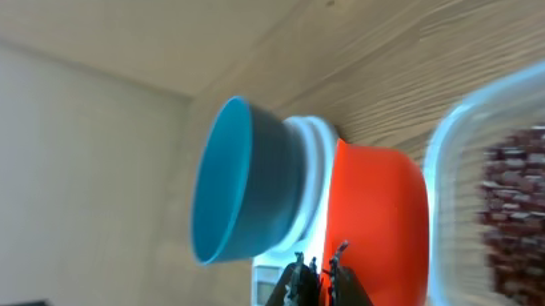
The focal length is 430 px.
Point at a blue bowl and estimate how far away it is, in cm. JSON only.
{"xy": [249, 168], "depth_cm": 36.2}
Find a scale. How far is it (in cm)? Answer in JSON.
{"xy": [315, 135], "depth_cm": 42.7}
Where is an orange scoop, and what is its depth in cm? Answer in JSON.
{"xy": [380, 222], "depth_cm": 11.4}
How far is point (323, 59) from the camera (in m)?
0.535
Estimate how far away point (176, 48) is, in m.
0.884
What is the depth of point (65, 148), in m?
1.051
